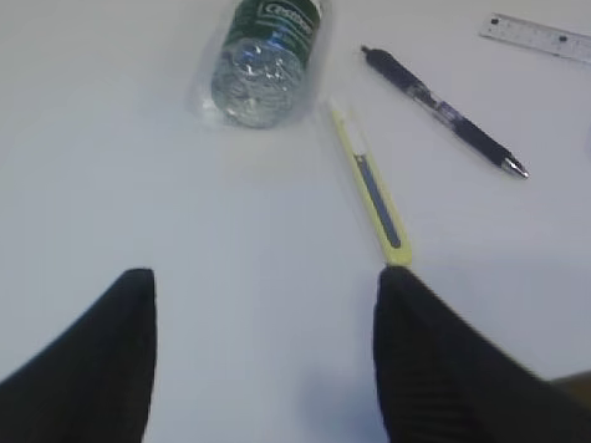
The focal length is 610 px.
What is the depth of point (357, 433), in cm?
30.4
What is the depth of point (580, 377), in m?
0.317
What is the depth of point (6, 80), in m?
0.453
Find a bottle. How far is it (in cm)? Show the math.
Location: (259, 82)
Edge pixels: (235, 12), (314, 39)
Apparent span = sqrt((314 - 235)**2 + (39 - 12)**2) = 83 px
Real span ~ 5.6 cm
Distance = focal length * real span / apparent span = 610 * 5.6 / 83 = 41.2 cm
